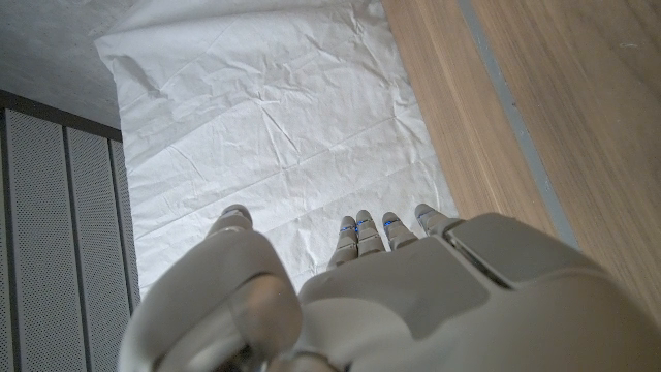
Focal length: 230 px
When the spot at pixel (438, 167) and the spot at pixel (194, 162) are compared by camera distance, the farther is the spot at pixel (194, 162).
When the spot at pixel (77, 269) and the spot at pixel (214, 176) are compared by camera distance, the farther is the spot at pixel (77, 269).
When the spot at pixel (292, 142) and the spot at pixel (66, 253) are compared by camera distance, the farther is the spot at pixel (66, 253).
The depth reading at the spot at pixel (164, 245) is twenty-five inches.
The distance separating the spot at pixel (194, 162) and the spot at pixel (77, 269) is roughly thirty-nine inches.
